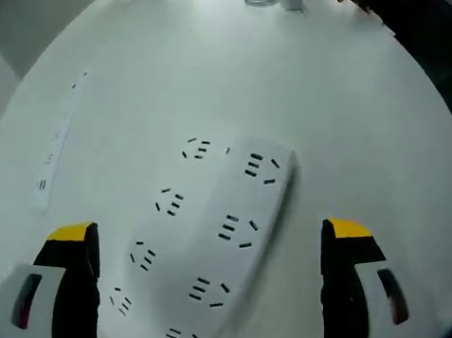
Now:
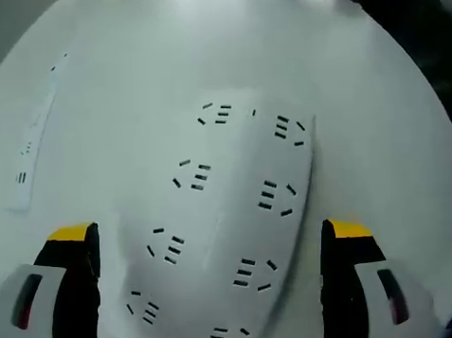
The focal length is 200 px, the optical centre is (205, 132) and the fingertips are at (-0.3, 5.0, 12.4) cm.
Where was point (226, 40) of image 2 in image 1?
[229, 65]
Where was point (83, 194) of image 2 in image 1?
[92, 204]
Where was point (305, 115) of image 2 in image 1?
[283, 152]
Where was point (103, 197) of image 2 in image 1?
[106, 207]
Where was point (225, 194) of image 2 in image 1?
[191, 223]
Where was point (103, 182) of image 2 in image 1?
[108, 196]
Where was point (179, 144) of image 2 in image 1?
[164, 173]
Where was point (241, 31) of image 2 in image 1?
[244, 55]
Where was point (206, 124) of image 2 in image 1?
[187, 158]
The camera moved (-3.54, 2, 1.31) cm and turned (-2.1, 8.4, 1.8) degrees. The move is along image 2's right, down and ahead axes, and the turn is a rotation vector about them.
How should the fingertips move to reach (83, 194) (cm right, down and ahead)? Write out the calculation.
Match in image 1: (92, 204)
Lens distortion: too large to triangulate
Depth by eye ≈ 14.8 cm
Right of the camera ≈ -10.8 cm
Down from the camera ≈ 5.5 cm
Offset = (right, down, depth) - fingertips = (-10.8, 5.5, 14.8) - (-0.3, 5.0, 12.4) = (-10.5, 0.5, 2.4) cm
If I closed now, would that point be between the fingertips? no
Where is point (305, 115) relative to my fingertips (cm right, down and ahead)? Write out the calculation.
Match in image 1: (283, 152)
Lens distortion: too large to triangulate
Depth by eye ≈ 13.0 cm
Right of the camera ≈ 7.1 cm
Down from the camera ≈ -1.2 cm
Offset = (right, down, depth) - fingertips = (7.1, -1.2, 13.0) - (-0.3, 5.0, 12.4) = (7.4, -6.2, 0.6) cm
If I closed now, would that point be between the fingertips? no
